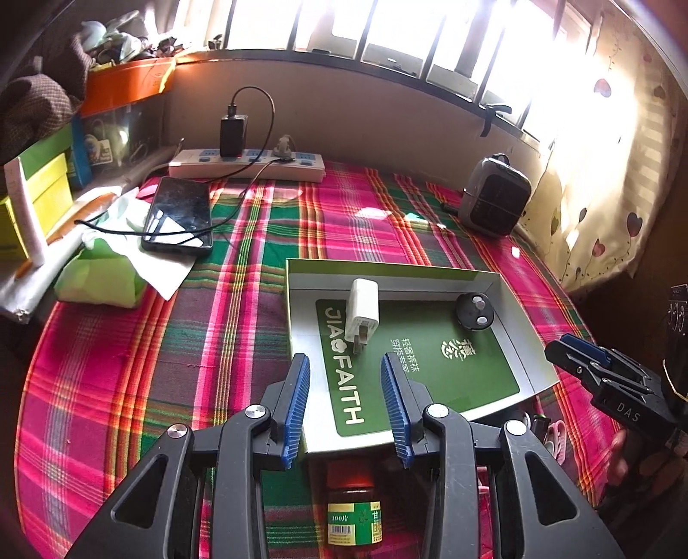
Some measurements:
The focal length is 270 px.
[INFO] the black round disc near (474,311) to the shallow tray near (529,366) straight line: 90 mm
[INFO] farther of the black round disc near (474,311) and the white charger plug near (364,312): the black round disc
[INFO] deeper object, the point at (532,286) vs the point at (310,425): the point at (532,286)
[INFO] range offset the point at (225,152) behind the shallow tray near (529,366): 125 mm
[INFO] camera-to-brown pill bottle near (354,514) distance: 100 mm
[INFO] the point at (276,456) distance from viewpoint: 65 mm
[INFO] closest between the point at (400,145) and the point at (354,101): the point at (354,101)
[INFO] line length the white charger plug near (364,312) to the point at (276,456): 133 mm
